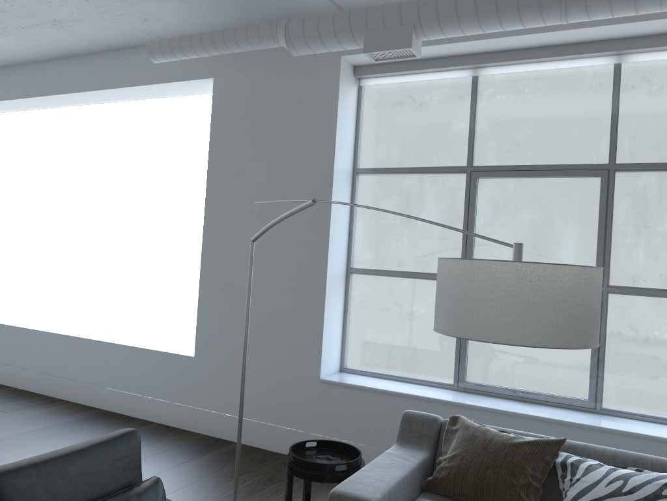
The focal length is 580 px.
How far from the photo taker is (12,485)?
6.13ft

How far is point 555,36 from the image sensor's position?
3.62 metres

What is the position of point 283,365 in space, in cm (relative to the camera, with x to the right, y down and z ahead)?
(-38, 86, 431)

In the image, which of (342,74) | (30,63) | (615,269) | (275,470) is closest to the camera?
(275,470)

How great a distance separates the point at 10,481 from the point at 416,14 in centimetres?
287

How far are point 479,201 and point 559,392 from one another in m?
6.34

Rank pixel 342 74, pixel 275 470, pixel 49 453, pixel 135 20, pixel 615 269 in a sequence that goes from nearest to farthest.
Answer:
pixel 49 453, pixel 275 470, pixel 342 74, pixel 135 20, pixel 615 269

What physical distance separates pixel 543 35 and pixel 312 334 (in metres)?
2.52

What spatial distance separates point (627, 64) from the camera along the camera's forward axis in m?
18.8

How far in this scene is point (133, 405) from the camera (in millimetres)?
4943

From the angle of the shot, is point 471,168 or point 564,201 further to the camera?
point 564,201

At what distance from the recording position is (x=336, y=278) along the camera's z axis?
4315 millimetres

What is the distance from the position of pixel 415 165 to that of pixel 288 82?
1363 cm

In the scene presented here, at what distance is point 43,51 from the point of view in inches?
214

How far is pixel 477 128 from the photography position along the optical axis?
18.3 metres

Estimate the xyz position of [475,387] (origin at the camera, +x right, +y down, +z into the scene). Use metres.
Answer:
(0.98, 0.94, 3.97)

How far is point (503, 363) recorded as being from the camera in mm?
17210

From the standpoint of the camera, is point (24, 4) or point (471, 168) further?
point (24, 4)

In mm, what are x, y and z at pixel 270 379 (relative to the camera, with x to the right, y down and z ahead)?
(-473, 974, 4351)

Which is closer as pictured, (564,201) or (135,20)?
(135,20)

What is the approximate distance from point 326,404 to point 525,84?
16.5 meters

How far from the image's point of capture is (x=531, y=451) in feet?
8.36

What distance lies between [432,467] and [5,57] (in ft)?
18.2
